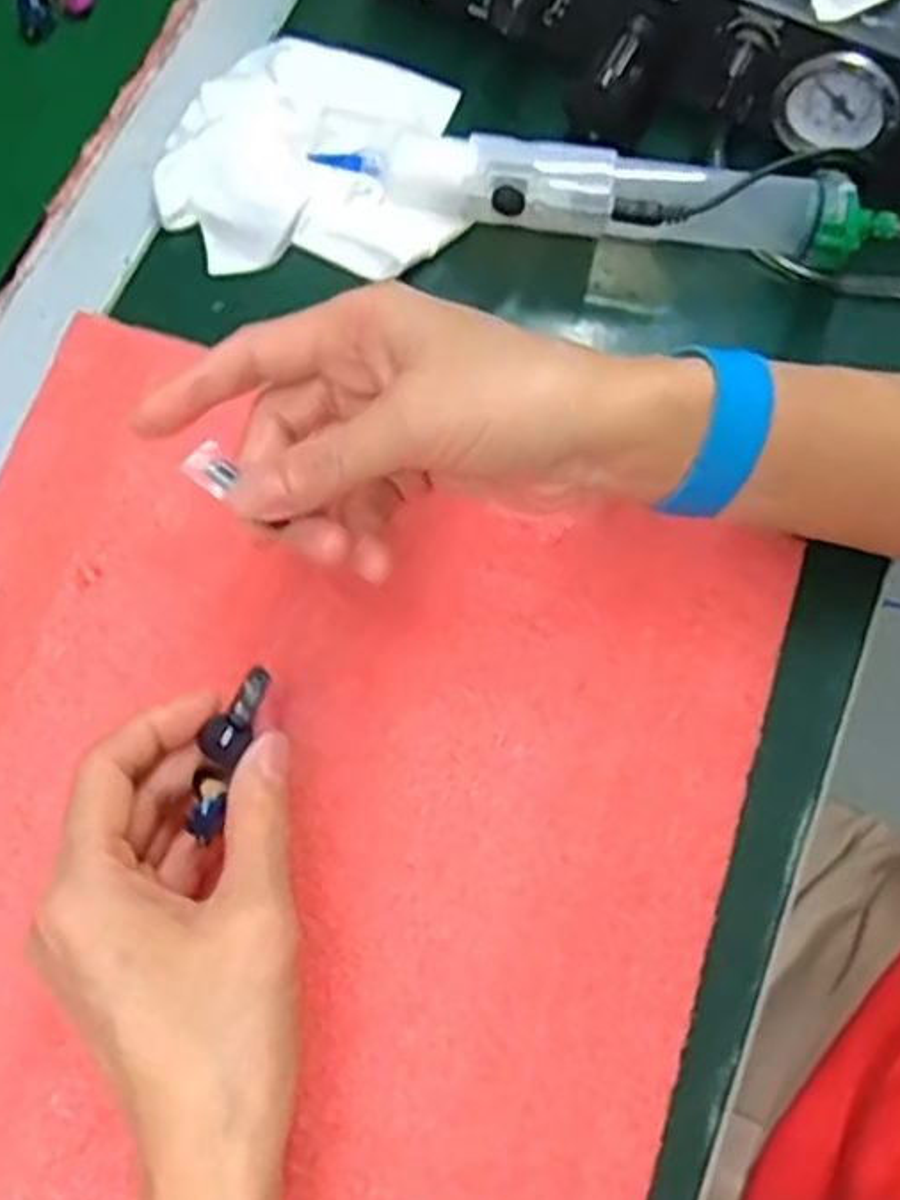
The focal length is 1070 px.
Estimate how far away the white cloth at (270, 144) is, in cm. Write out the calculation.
Endpoints: (159, 222), (465, 224)
True span ≈ 11.6 cm
Apparent span = √((465 − 159)² + (224 − 222)²) = 306 px
Distance from the camera = focal length × true span / apparent span = 1070 × 11.6 / 306 = 40.6 cm
